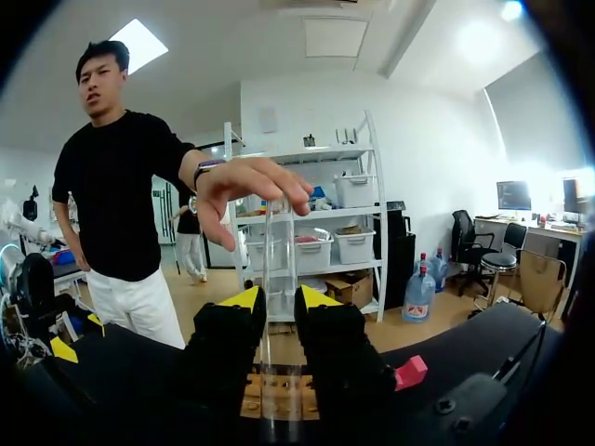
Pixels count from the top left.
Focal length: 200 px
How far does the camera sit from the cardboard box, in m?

1.349 metres

